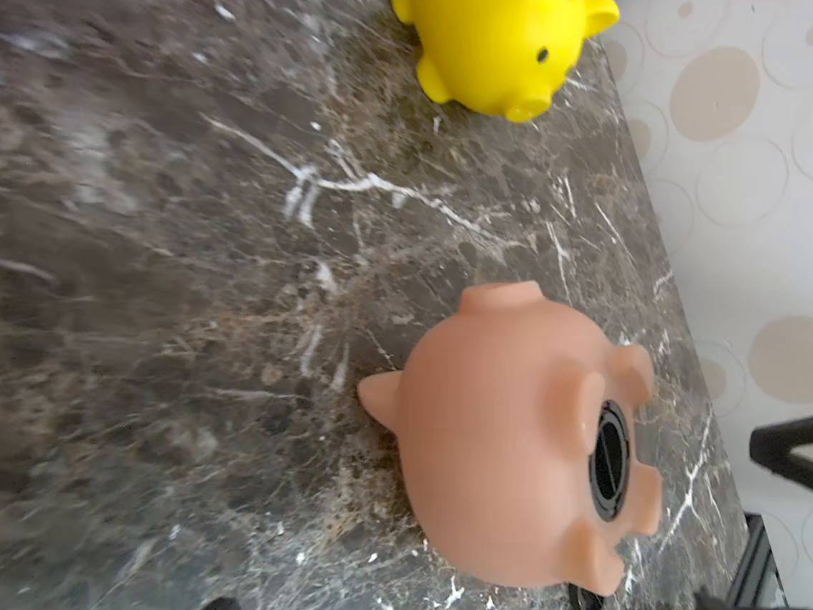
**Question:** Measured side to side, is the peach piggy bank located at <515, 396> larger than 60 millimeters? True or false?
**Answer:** true

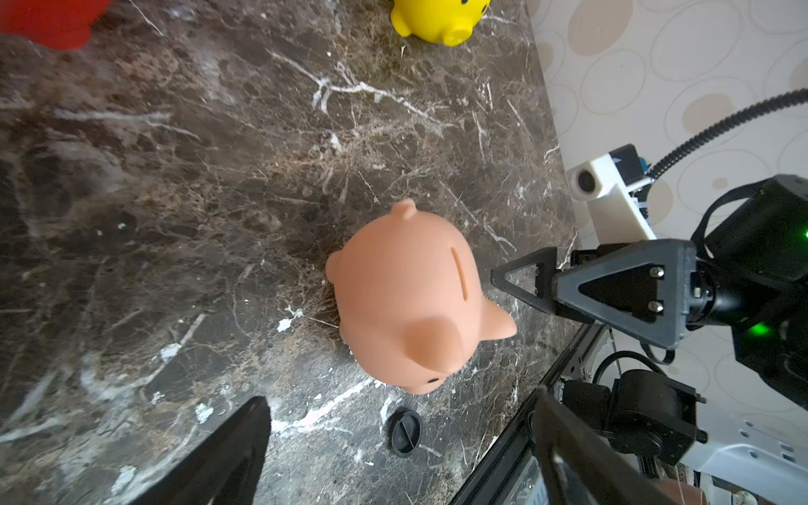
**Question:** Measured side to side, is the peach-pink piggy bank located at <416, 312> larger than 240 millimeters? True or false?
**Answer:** false

